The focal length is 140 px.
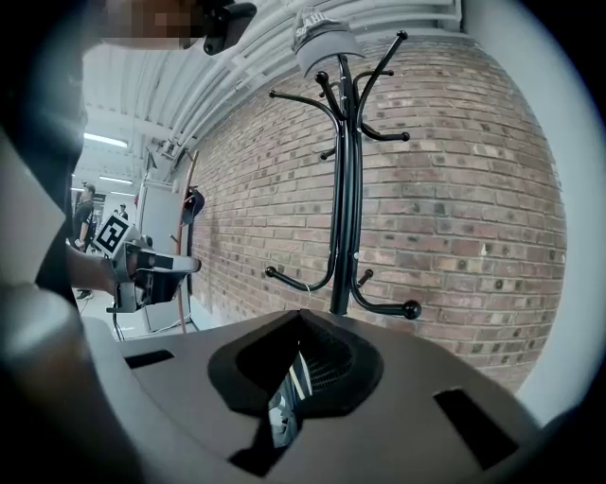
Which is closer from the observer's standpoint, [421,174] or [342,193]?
[342,193]

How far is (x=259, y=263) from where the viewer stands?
787 mm

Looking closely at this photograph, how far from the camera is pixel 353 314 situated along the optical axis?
0.50 m

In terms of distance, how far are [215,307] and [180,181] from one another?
2.46 meters

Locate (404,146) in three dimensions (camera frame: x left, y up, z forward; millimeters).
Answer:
(-393, 356, 415)

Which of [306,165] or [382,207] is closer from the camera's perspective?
[382,207]

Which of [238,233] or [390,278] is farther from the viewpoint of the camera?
[238,233]

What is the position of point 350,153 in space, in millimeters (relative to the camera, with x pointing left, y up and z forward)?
(-96, 167, 245)

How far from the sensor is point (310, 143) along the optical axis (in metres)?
0.64

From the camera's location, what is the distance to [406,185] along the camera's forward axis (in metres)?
0.42

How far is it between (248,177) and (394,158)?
843mm

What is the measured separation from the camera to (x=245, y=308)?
0.85m

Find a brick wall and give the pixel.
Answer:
(454, 169)

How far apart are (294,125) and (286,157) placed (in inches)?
8.63

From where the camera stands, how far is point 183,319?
845 millimetres

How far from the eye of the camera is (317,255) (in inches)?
23.59

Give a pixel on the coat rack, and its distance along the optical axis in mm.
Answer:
[347,190], 246 mm

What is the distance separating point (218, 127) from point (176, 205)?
109.3 centimetres

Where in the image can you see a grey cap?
[322,35]

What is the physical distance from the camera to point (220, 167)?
3.789ft
